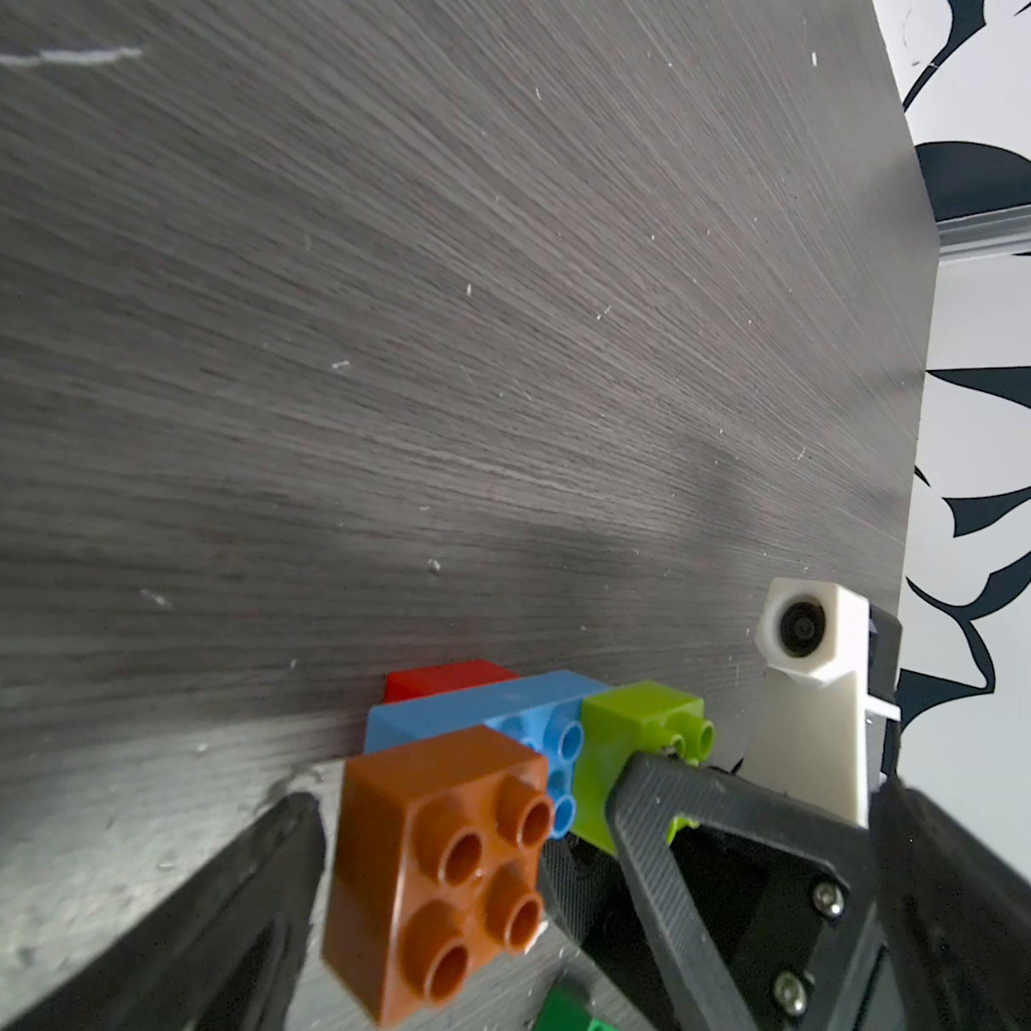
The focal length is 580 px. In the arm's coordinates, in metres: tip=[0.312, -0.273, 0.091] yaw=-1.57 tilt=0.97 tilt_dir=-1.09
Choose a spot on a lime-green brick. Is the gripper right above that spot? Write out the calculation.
Lime-green brick: pixel (641, 717)
Spot straight below the gripper: (353, 707)
Gap right in the image: about 0.042 m
Gap up in the image: about -0.002 m
Image right, in the arm's axes = (cos(yaw), sin(yaw)) = (cos(-1.57), sin(-1.57)) = (0.001, -1.000)
Image up, in the arm's axes = (-sin(yaw), cos(yaw)) = (1.000, 0.001)
Move = gap right * image right + gap up * image up = 0.042 * (0.001, -1.000) + (-0.002) * (1.000, 0.001) = (-0.002, -0.042) m
Goal = tip + move = (0.312, -0.273) + (-0.002, -0.042) = (0.310, -0.315) m
Distance to move = sqrt((-0.002)^2 + (-0.042)^2) = 0.042 m
Lined up (within 0.02 m)? 0.042 >= 0.02, so no
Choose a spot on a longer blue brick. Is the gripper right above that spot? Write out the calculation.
Longer blue brick: pixel (532, 706)
Spot straight below the gripper: (353, 707)
Gap right in the image: about 0.023 m
Gap up in the image: about 0.002 m
Image right, in the arm's axes = (cos(yaw), sin(yaw)) = (cos(-1.57), sin(-1.57)) = (0.001, -1.000)
Image up, in the arm's axes = (-sin(yaw), cos(yaw)) = (1.000, 0.001)
Move = gap right * image right + gap up * image up = 0.023 * (0.001, -1.000) + 0.002 * (1.000, 0.001) = (0.002, -0.023) m
Goal = tip + move = (0.312, -0.273) + (0.002, -0.023) = (0.314, -0.296) m
Distance to move = sqrt(0.002^2 + (-0.023)^2) = 0.023 m
Lined up (within 0.02 m)? 0.023 >= 0.02, so no
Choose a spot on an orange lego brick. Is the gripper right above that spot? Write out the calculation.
Orange lego brick: pixel (446, 807)
Spot straight below the gripper: (353, 707)
Gap right in the image: about -0.018 m (measured in the arm's xy plane; from this camera angle, the point appears right of the landing spot)
Gap up in the image: about 0.007 m (measured in the arm's xy plane; from this camera angle, the point appears below the landing spot)
Image right, in the arm's axes = (cos(yaw), sin(yaw)) = (cos(-1.57), sin(-1.57)) = (0.001, -1.000)
Image up, in the arm's axes = (-sin(yaw), cos(yaw)) = (1.000, 0.001)
Move = gap right * image right + gap up * image up = -0.018 * (0.001, -1.000) + 0.007 * (1.000, 0.001) = (0.007, 0.018) m
Goal = tip + move = (0.312, -0.273) + (0.007, 0.018) = (0.319, -0.255) m
Distance to move = sqrt(0.007^2 + 0.018^2) = 0.019 m
Lined up (within 0.02 m)? 0.019 < 0.02, so yes
